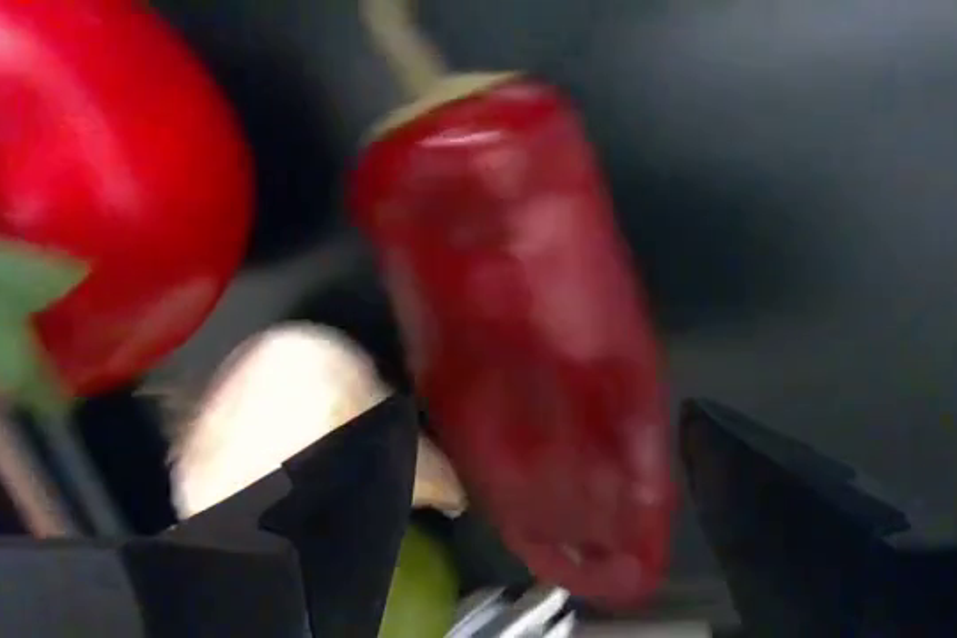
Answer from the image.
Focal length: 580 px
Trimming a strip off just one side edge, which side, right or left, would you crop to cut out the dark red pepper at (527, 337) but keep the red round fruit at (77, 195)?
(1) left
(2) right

(2)

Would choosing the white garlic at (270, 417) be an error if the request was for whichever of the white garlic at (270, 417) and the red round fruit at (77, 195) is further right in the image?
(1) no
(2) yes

(1)

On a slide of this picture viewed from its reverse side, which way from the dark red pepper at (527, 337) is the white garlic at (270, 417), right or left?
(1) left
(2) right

(2)

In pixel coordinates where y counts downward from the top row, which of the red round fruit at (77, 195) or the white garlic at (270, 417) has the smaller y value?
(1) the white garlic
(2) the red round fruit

(2)

